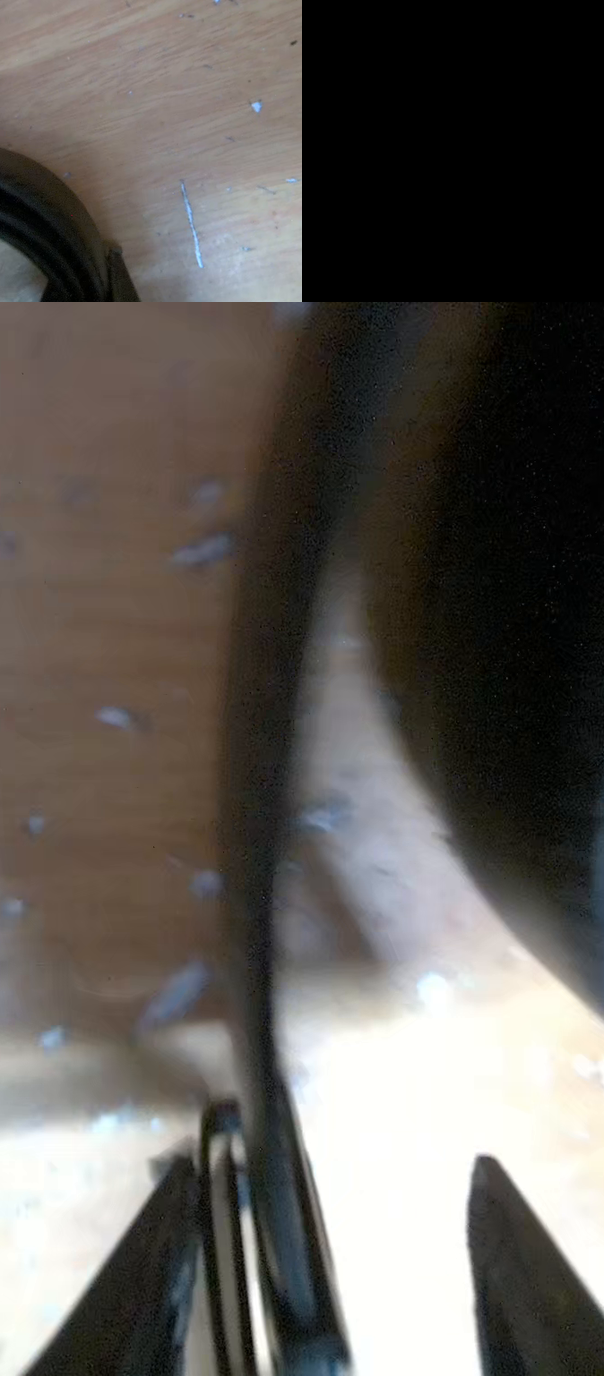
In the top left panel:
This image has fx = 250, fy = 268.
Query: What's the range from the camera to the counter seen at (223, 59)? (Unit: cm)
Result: approximately 10.9 cm
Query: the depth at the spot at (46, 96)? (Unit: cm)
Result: approximately 9.4 cm
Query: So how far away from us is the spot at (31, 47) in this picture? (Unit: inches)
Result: approximately 3.6 in
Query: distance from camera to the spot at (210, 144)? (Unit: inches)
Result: approximately 4.4 in
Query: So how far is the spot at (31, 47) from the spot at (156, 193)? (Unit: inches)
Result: approximately 3.0 in
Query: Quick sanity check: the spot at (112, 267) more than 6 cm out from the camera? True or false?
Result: true
